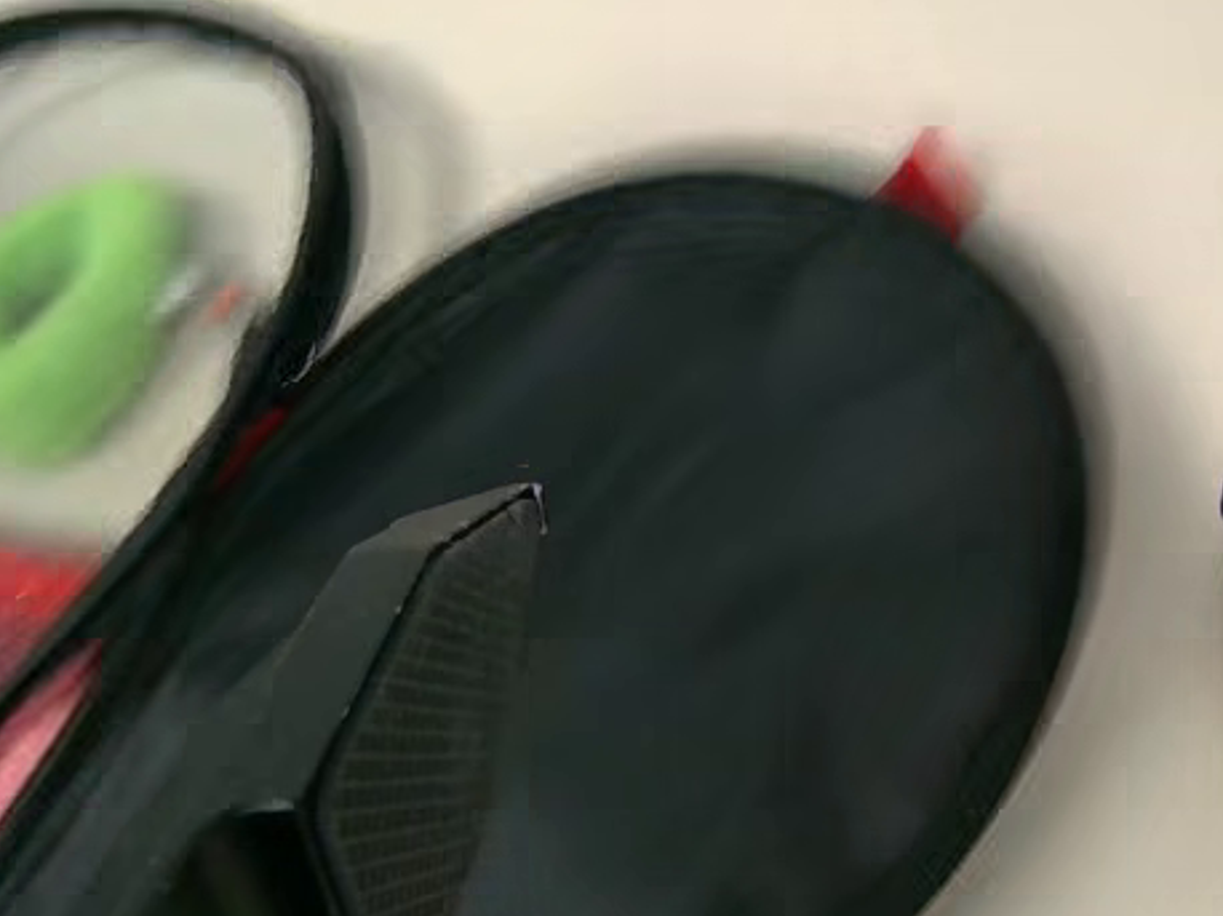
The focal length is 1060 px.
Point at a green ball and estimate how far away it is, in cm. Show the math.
Pixel: (46, 324)
Edge pixels: (56, 196), (56, 463)
Size in pixels = 463 − 196 = 267 px
True size ≈ 6.7 cm
Distance from the camera = focal length × true size ÷ size in pixels = 1060 × 6.7 ÷ 267 = 26.6 cm
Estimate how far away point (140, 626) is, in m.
0.213
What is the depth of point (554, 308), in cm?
23.9
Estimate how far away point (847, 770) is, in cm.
17.9
